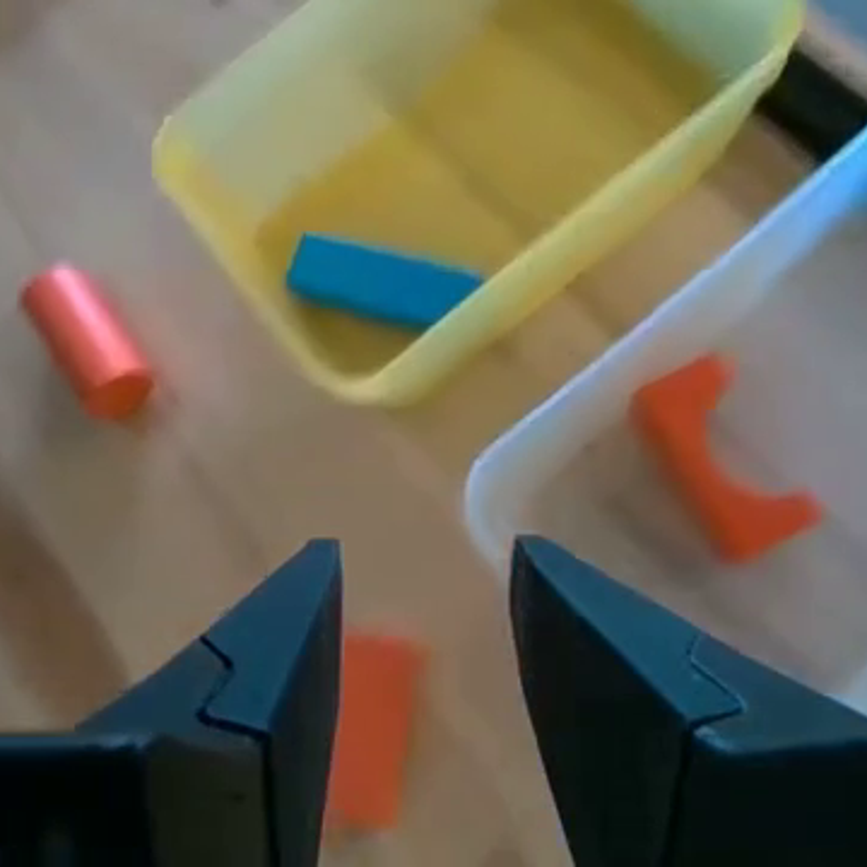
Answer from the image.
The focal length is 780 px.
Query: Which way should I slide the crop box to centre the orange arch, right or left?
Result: Right
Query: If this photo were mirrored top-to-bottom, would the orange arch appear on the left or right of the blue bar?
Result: Right
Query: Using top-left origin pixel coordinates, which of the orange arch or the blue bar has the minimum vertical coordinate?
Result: The blue bar
